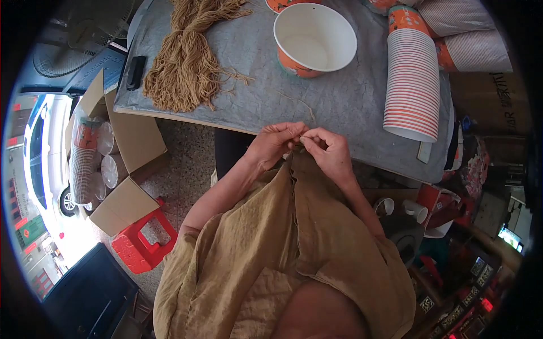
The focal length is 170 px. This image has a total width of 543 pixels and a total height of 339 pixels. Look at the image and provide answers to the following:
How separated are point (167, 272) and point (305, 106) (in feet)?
1.49

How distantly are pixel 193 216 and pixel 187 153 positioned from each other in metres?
0.86

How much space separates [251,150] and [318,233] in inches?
7.90

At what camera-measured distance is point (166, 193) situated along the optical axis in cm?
111.6

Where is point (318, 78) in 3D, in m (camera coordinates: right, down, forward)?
(0.120, -0.230, 0.390)

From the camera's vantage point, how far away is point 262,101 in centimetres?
40.0

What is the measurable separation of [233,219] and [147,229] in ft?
4.71

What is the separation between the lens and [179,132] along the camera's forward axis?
103.0 centimetres

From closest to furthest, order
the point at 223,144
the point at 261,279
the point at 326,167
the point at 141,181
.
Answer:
the point at 261,279 < the point at 326,167 < the point at 223,144 < the point at 141,181

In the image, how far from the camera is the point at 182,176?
1098 mm

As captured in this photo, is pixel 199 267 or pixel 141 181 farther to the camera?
pixel 141 181

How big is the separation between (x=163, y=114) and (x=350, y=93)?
19.79 inches

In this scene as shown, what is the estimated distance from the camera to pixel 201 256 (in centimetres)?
20.3

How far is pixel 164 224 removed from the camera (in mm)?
1057

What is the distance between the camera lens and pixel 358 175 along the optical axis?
46.66 inches

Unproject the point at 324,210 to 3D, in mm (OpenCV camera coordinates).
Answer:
(86, 68, 269)

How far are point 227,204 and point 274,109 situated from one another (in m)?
0.24

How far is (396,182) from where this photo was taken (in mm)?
1070

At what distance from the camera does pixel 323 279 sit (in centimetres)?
16.6

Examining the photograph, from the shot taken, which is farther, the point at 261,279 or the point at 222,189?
the point at 222,189

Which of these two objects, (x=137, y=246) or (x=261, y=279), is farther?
(x=137, y=246)

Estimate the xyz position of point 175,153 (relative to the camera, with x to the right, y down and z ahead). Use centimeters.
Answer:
(-66.2, -10.4, 107.2)

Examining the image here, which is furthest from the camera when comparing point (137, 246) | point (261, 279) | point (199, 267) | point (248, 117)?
point (137, 246)
